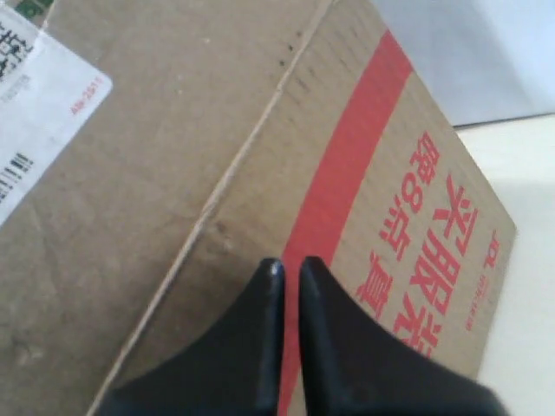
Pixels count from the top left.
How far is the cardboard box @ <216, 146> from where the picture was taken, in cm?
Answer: 11.3 cm
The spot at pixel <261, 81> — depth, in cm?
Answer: 12.3 cm
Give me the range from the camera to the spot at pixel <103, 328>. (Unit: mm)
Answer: 96 mm
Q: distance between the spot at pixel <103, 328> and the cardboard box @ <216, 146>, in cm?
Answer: 5.1 cm
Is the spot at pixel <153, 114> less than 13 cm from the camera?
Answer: yes
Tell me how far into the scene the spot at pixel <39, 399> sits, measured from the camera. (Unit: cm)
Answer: 8.8 cm
